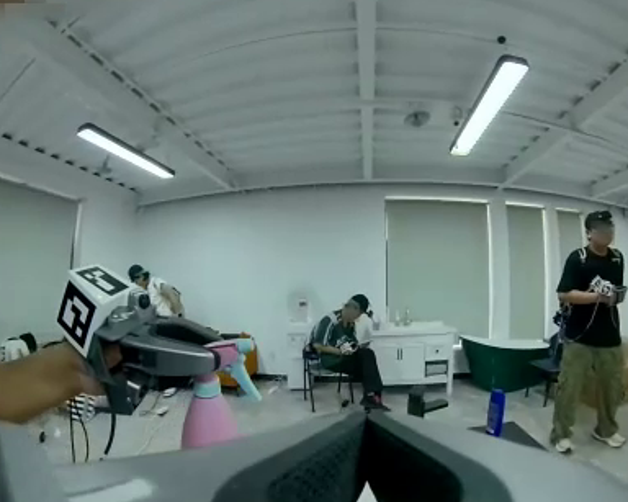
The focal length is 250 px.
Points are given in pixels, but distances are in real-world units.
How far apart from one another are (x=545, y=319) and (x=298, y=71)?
15.139ft

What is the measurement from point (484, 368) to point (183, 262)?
15.139ft

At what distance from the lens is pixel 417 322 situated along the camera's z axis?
3093mm

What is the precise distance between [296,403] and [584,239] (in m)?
5.287

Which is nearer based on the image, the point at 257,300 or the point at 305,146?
the point at 305,146

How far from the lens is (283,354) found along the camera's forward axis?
339.5 centimetres

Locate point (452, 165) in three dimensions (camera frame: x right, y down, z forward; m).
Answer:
(1.862, -1.251, 3.070)

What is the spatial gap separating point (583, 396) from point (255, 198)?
4998 mm

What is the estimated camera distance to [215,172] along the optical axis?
10.887ft

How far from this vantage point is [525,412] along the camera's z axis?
1.602 metres

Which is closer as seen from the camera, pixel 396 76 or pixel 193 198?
pixel 396 76

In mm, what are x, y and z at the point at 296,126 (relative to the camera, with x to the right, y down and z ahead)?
(-213, -1330, 2610)

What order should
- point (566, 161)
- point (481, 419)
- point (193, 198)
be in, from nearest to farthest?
point (481, 419), point (566, 161), point (193, 198)

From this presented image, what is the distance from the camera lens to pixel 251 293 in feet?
11.836

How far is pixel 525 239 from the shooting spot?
302.7 cm

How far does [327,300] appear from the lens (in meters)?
3.389

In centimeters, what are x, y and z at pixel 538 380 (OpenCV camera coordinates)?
(283.0, 159.9, 206.1)

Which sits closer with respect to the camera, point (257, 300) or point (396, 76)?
point (396, 76)

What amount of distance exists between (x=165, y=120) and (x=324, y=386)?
142.69 inches

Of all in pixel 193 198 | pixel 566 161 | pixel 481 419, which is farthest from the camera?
pixel 193 198

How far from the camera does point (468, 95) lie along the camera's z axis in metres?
1.788

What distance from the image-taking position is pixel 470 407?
6.477 ft

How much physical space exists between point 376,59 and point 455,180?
6.855ft
